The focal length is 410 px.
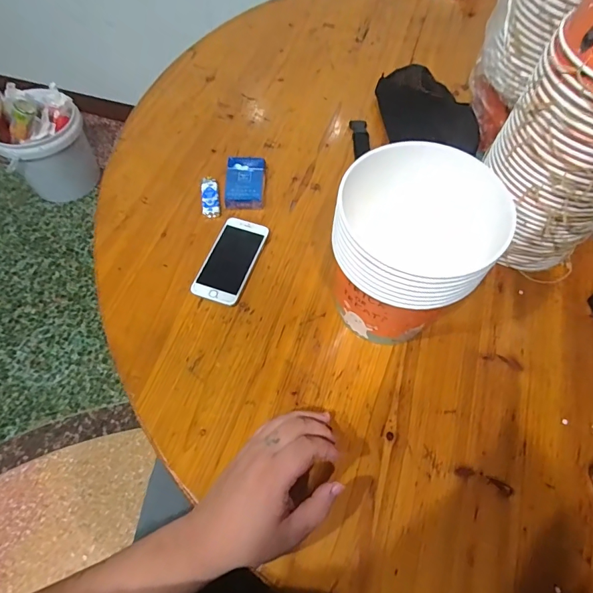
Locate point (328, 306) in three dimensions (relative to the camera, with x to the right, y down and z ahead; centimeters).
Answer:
(4.2, 1.4, 54.1)

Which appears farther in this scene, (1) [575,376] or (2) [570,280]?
(2) [570,280]

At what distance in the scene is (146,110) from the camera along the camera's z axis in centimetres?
69.7

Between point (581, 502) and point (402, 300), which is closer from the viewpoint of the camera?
point (402, 300)

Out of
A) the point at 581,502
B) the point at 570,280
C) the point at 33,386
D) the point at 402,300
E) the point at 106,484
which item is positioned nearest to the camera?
the point at 402,300

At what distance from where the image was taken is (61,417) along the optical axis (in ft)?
3.937

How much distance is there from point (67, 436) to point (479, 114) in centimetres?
128.3

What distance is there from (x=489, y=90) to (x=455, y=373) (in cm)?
39.8

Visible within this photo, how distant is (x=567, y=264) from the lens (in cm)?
58.2

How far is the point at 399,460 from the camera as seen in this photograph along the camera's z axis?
0.451 metres

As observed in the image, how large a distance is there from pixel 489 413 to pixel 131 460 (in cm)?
100.0

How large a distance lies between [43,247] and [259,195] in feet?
3.963

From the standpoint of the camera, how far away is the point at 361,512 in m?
0.425

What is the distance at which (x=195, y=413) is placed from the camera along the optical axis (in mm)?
466

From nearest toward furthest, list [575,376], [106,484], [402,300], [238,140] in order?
[402,300], [575,376], [238,140], [106,484]

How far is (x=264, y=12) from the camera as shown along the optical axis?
0.883 m

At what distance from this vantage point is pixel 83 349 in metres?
1.291

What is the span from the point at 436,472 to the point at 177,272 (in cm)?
40.3

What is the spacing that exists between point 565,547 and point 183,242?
573 millimetres

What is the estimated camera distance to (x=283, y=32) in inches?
33.17

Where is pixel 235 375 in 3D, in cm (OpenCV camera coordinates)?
(-7.3, 9.6, 49.0)

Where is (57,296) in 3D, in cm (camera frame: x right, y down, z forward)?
(-80.7, -0.1, 137.6)

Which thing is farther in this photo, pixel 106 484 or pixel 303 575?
pixel 106 484
